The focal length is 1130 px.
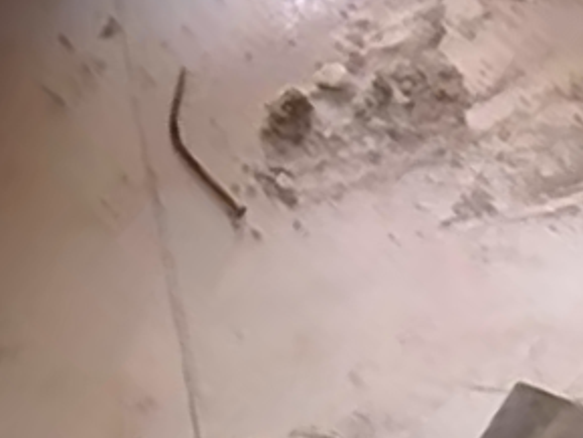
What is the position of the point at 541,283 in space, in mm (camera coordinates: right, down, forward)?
(131, 34, 597)

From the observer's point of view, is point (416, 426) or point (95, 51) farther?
point (95, 51)

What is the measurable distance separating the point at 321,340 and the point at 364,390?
3.4 centimetres

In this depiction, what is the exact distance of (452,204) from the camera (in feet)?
2.000

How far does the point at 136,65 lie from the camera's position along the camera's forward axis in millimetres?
634

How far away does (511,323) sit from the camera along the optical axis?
0.590 meters

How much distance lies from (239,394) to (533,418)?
0.150 meters

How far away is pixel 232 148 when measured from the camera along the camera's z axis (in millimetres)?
618

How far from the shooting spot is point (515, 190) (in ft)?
2.009

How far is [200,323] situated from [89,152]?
0.113m

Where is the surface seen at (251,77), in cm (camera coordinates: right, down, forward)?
(-2.3, -7.8, 63.1)

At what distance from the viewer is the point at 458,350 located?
58.6cm

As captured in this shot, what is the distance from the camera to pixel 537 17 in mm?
643

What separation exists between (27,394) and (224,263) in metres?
0.123

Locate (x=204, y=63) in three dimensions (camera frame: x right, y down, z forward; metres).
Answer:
(-0.049, -0.086, 0.634)

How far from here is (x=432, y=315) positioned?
0.592 metres

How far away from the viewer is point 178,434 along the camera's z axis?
57.0 cm

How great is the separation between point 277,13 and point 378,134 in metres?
0.092

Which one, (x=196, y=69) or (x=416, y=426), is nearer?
(x=416, y=426)

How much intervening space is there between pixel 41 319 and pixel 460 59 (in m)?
0.270
